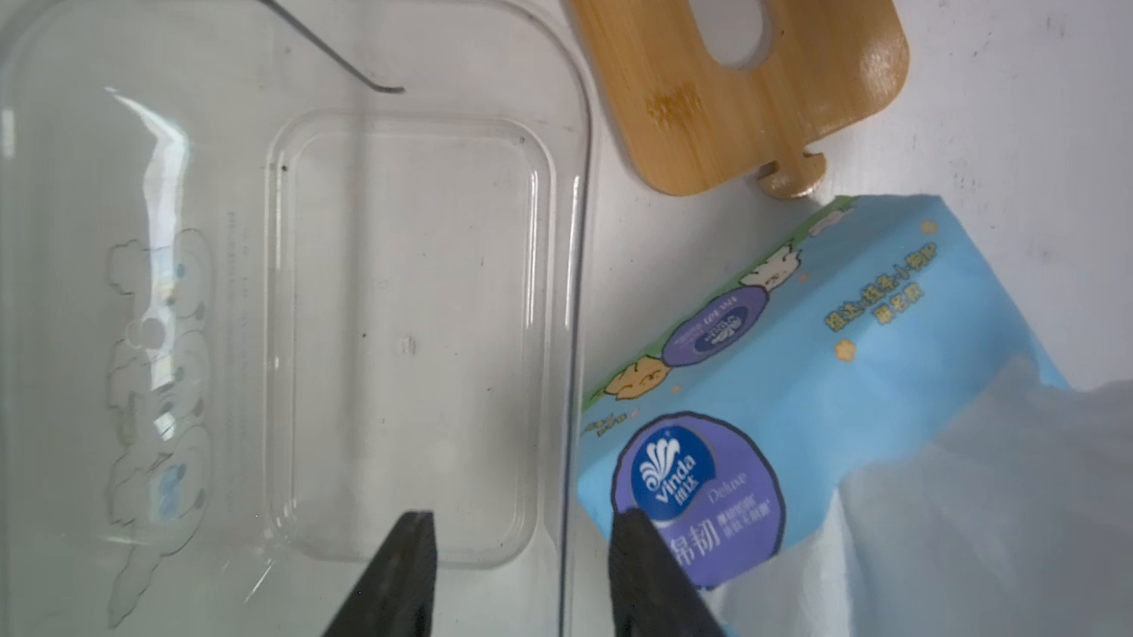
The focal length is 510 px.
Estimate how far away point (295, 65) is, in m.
0.204
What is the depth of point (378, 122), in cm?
20.4
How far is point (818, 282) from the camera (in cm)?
14.4
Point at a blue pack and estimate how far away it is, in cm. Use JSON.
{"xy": [864, 332], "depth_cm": 13.6}
